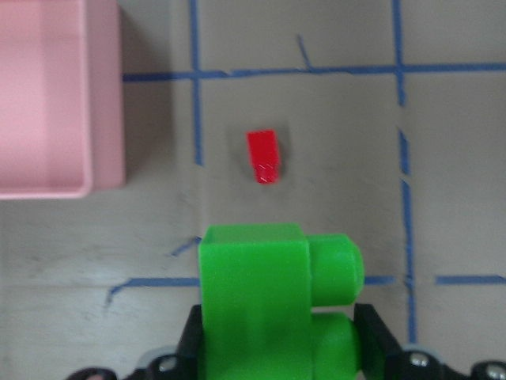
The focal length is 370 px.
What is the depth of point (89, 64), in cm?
34.2
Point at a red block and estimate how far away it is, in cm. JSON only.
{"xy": [262, 142], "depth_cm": 39.6}
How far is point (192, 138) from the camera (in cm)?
43.0
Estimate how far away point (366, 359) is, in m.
0.137
